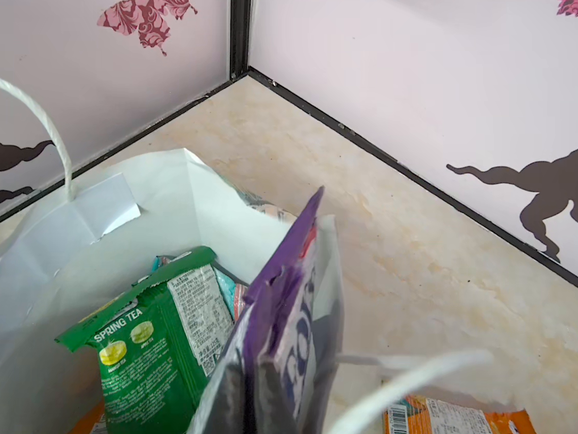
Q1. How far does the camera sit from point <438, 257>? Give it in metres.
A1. 0.529 m

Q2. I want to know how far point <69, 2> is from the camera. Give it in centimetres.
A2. 41.3 cm

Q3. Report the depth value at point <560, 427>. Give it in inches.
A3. 17.2 in

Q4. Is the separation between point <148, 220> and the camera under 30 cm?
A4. yes

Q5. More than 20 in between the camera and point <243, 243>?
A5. no

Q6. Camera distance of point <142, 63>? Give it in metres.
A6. 0.559 m

